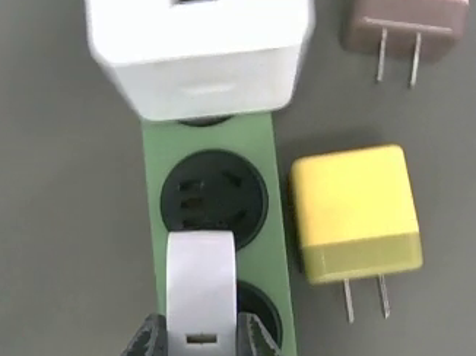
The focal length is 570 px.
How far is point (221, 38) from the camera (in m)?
0.143
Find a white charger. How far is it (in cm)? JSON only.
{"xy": [202, 16], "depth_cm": 14.3}
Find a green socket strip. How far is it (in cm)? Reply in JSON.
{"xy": [244, 134], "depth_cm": 19.5}
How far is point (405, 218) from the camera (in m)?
0.197
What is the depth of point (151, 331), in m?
0.125
